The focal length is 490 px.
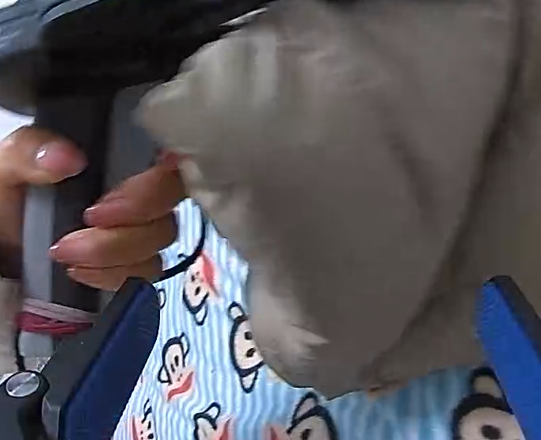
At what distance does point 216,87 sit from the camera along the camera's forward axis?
4.53 inches

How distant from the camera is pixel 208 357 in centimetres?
42.0

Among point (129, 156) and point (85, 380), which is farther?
point (129, 156)

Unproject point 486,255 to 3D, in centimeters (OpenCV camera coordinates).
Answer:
(9.2, 1.7, 19.5)

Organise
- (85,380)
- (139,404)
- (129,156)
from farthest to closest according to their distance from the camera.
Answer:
1. (139,404)
2. (129,156)
3. (85,380)

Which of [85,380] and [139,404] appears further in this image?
[139,404]

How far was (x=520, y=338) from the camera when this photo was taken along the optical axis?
8.6cm

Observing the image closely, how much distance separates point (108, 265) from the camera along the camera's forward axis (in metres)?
0.15

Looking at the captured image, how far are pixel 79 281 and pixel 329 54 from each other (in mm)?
103

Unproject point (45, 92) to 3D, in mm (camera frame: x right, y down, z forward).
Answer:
(-70, -37, 136)

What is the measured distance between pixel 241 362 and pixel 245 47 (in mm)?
310

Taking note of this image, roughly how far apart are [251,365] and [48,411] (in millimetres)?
310

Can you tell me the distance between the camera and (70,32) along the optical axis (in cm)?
10.7

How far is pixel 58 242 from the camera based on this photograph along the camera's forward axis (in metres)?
0.14

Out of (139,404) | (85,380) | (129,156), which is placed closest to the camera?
(85,380)

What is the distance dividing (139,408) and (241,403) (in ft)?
0.66

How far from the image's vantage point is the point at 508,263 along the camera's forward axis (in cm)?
18.7

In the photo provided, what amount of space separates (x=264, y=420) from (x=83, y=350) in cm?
29.0

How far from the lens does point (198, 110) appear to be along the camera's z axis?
116 mm

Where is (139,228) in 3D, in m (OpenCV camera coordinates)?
(-0.042, 0.003, 0.154)

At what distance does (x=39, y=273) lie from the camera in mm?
148

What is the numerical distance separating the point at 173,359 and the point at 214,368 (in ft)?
0.25
